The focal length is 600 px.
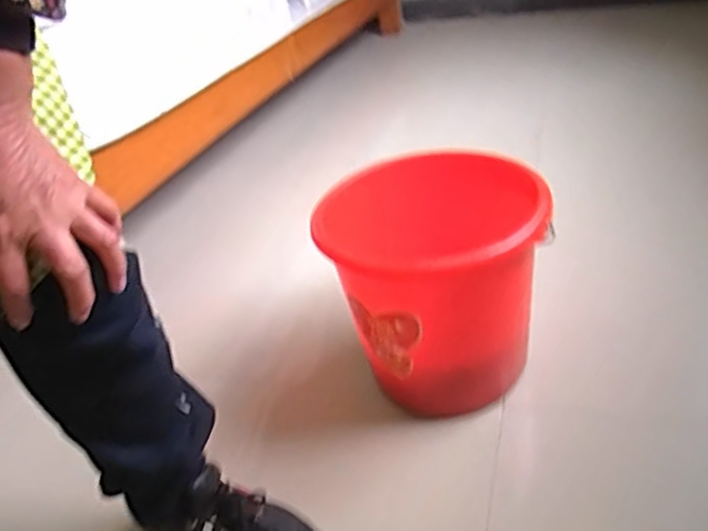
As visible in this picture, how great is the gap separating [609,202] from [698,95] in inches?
18.23

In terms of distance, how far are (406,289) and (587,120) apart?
1560mm

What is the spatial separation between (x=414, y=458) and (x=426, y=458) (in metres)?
0.02

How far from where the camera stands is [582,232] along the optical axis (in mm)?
1769

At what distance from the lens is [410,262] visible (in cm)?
65.8

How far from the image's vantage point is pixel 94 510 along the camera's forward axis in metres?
0.85

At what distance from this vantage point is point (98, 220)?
17.40 inches

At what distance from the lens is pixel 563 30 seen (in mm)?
2198

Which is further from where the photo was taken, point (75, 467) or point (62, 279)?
point (75, 467)

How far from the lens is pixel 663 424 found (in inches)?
30.69

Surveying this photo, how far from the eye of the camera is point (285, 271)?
1.36 metres

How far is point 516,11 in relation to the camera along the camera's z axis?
2471 mm

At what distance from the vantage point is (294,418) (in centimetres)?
96.1

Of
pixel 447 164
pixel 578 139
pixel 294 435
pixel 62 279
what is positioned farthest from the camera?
pixel 578 139

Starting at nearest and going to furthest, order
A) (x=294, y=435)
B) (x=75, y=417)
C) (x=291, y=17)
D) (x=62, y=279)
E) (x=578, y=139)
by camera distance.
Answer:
(x=62, y=279), (x=75, y=417), (x=294, y=435), (x=291, y=17), (x=578, y=139)

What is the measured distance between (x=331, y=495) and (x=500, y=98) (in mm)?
1702

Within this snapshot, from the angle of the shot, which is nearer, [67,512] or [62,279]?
[62,279]

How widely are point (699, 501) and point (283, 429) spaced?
0.58 metres

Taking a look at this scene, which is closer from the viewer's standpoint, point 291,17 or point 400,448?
point 400,448

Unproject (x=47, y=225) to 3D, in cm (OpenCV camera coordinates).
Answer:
(-19.9, -2.7, 41.5)

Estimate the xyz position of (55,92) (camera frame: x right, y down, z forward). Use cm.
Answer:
(-21.9, -12.9, 46.0)

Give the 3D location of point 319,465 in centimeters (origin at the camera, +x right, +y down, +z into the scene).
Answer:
(-4.5, 28.3, 89.4)

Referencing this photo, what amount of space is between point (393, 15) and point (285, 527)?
7.481 ft
